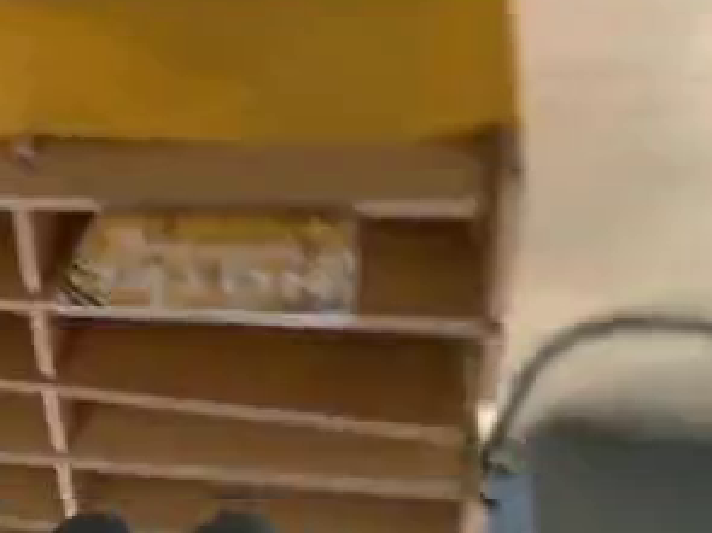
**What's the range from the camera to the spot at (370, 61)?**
234 mm

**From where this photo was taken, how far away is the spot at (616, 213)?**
342 mm

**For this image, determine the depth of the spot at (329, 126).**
226 mm

